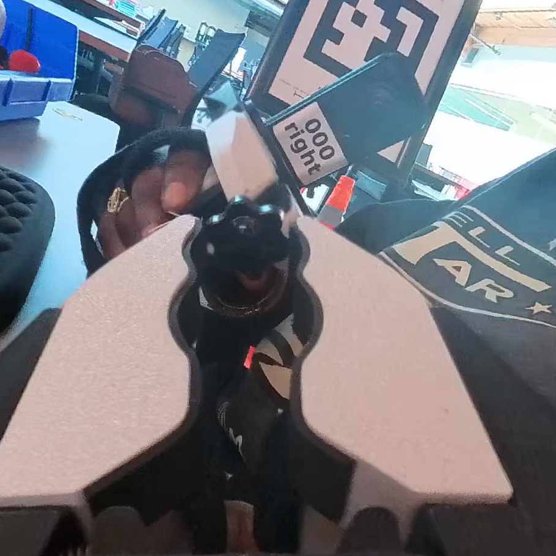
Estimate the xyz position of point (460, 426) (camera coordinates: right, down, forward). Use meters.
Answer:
(0.026, 0.021, 0.073)

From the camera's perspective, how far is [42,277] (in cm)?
24.6

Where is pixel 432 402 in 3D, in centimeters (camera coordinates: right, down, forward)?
(2.3, 1.9, 7.7)

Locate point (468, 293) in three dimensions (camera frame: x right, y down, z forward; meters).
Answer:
(0.096, 0.007, 0.257)

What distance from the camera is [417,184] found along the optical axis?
14.065ft

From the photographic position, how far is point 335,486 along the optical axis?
7.2 cm

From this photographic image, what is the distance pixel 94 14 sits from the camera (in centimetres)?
252.7

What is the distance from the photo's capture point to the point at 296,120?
27.3 centimetres

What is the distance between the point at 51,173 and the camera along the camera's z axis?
0.382 metres

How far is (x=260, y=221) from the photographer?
0.127 metres

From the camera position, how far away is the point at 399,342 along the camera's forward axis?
88 millimetres

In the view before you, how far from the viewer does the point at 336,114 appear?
0.266 meters
